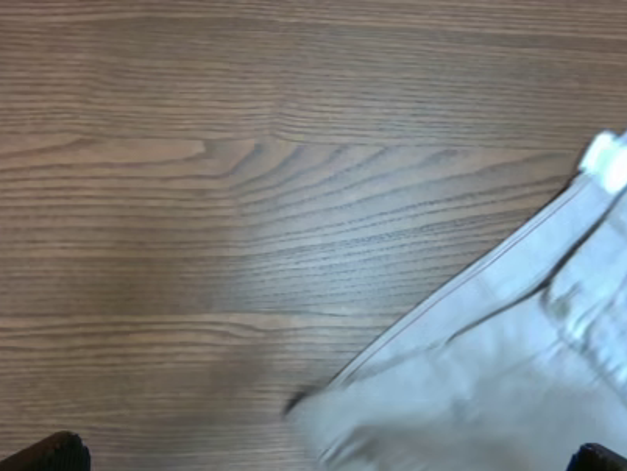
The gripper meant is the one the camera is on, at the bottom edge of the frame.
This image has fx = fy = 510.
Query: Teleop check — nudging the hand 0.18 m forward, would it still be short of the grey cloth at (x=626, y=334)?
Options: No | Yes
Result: Yes
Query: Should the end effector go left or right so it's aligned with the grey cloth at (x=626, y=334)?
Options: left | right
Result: right
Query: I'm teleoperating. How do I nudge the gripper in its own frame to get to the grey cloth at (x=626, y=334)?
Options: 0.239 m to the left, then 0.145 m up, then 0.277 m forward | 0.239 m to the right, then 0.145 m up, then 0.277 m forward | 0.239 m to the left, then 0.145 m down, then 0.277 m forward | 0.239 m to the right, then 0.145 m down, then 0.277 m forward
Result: 0.239 m to the right, then 0.145 m down, then 0.277 m forward
